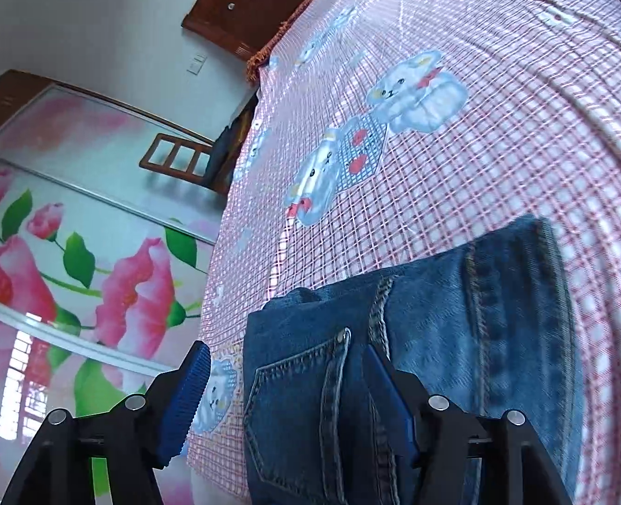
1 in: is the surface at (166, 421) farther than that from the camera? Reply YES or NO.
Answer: YES
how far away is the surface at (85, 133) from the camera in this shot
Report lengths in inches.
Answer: ~51.3 in
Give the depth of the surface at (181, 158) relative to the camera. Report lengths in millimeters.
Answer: ~1521 mm
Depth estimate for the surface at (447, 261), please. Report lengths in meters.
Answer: ~0.135 m
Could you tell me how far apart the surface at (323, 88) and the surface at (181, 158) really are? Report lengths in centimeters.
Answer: ~132.3 cm
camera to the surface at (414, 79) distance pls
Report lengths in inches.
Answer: ~10.5 in
